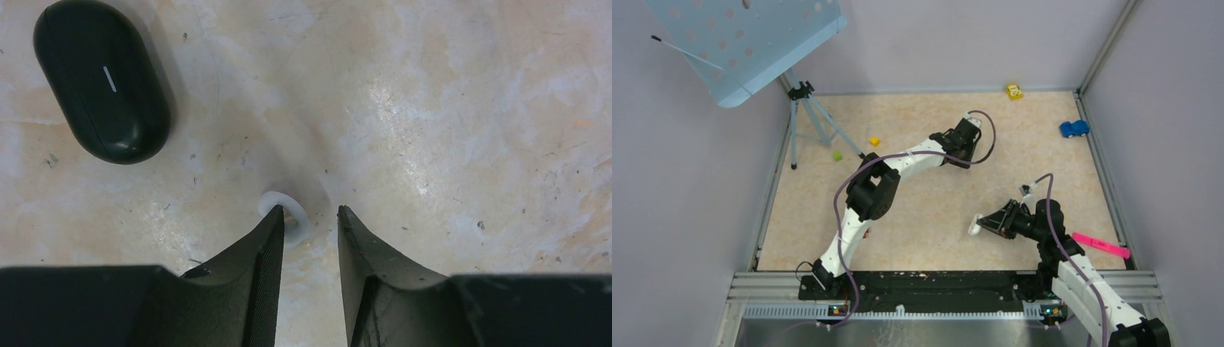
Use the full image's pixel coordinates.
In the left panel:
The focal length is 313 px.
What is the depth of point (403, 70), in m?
0.151
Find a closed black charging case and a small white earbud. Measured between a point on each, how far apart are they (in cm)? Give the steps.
Closed black charging case: pixel (101, 81), depth ≈ 12.0 cm
Small white earbud: pixel (292, 214), depth ≈ 16.2 cm
Offset in the image plane ≈ 9.2 cm
Depth offset = 16.2 − 12.0 = 4.2 cm
Total distance = √(offset in the image plane² + depth offset²) = √(9.2² + 4.2²) = 10.1 cm
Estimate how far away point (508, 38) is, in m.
0.152
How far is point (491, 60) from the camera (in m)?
0.153
